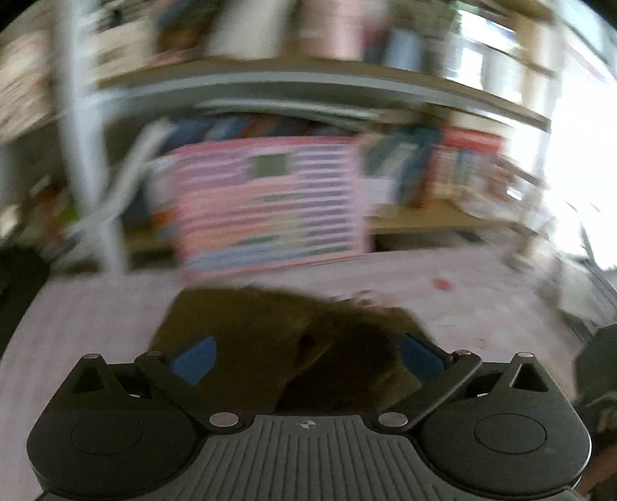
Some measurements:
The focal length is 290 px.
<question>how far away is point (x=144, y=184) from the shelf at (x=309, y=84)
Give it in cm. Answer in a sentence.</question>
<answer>Going straight from the shelf at (x=309, y=84) to point (x=144, y=184) covers 34.2 centimeters.</answer>
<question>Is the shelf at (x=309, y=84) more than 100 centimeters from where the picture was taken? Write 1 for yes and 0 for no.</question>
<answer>0</answer>
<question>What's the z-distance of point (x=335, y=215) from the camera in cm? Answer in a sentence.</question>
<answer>The estimated depth of point (x=335, y=215) from the camera is 47.9 centimeters.</answer>
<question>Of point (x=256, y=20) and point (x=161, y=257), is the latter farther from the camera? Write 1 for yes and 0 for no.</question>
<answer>1</answer>
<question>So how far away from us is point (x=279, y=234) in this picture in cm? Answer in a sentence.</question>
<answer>From the viewpoint of this photo, point (x=279, y=234) is 45.6 centimeters away.</answer>
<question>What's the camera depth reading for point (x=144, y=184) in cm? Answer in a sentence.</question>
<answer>Point (x=144, y=184) lies at roughly 41.2 centimeters from the camera.</answer>
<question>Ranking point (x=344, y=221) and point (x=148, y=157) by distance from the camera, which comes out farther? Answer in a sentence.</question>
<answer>Of the pair point (x=344, y=221) and point (x=148, y=157), the one farther out is point (x=344, y=221).</answer>
